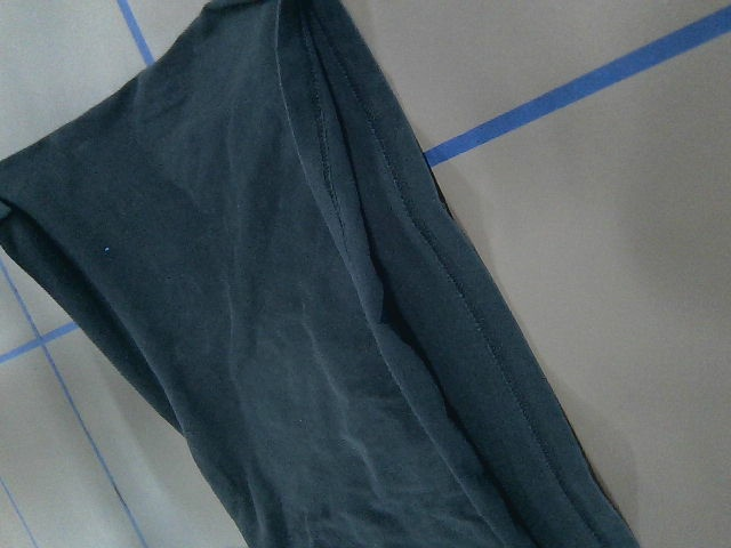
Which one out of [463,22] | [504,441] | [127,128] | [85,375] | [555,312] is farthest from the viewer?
[85,375]

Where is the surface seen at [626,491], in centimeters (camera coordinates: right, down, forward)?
(14.9, 12.6, 30.2)

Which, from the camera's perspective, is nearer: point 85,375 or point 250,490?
point 250,490

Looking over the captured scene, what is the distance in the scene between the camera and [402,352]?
33.3 centimetres

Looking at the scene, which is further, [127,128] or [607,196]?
[127,128]

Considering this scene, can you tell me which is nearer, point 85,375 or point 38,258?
point 38,258

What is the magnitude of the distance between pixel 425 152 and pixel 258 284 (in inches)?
6.41

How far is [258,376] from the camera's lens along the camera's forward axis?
0.423 m

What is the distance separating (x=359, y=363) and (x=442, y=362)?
0.204ft

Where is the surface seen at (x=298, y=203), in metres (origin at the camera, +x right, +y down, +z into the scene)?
(-0.045, -0.045, 0.349)

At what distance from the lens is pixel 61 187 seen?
1.547 feet

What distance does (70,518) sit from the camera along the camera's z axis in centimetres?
76.4

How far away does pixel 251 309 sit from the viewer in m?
0.401

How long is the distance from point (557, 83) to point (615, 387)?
0.164 m

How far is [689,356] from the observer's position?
26.4cm

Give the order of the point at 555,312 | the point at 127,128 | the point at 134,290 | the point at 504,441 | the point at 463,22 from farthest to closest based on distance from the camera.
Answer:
the point at 134,290 > the point at 127,128 > the point at 504,441 > the point at 555,312 > the point at 463,22

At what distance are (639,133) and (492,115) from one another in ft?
0.233

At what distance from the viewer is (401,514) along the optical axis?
1.262ft

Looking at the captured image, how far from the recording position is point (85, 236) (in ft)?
1.565

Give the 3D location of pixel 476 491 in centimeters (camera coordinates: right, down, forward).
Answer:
(7.0, 14.0, 33.6)

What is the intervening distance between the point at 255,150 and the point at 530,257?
0.623 ft

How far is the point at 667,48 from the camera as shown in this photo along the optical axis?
0.231 metres

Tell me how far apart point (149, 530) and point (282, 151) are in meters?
0.535
